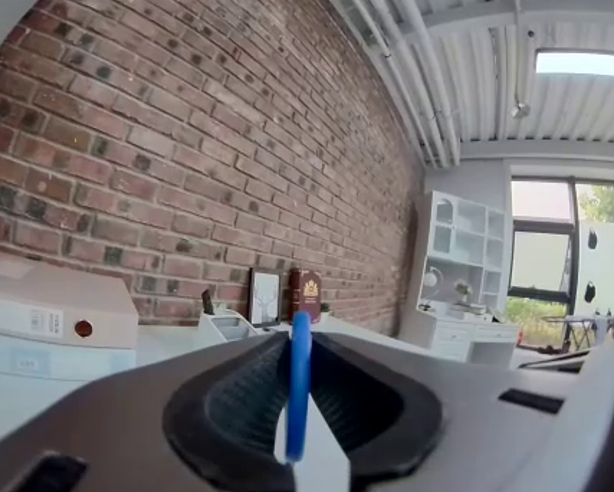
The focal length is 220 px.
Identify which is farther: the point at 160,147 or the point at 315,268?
the point at 315,268

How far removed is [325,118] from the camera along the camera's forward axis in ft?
3.158

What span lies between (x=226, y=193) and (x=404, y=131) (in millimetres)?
2127

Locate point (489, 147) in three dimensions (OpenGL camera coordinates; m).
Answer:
(2.528, 1.293, -2.310)

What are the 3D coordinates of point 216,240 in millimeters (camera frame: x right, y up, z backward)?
(-277, 13, -633)

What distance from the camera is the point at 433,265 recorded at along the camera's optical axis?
2080 millimetres

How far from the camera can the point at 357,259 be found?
137.3 cm

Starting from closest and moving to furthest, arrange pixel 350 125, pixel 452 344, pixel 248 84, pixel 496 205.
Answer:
pixel 248 84 → pixel 350 125 → pixel 452 344 → pixel 496 205

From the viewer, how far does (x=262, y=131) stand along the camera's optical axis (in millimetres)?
701

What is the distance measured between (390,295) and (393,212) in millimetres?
806

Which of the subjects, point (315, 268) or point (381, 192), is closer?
point (315, 268)

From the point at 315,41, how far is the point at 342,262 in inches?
47.78

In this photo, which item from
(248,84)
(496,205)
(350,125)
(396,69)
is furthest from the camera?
(496,205)

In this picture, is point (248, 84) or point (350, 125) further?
point (350, 125)

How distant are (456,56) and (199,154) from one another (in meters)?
2.324

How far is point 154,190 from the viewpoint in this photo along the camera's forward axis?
47.3 centimetres

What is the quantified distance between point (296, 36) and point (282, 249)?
98.1 centimetres

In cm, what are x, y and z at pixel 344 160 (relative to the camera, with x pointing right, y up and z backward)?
(20.8, 46.8, -112.8)

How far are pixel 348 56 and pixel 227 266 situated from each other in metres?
1.429

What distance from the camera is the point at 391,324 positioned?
2.212 metres

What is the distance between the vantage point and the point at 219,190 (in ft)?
2.020

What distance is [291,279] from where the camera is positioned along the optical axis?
889mm

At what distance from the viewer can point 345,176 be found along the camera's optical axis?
3.809ft
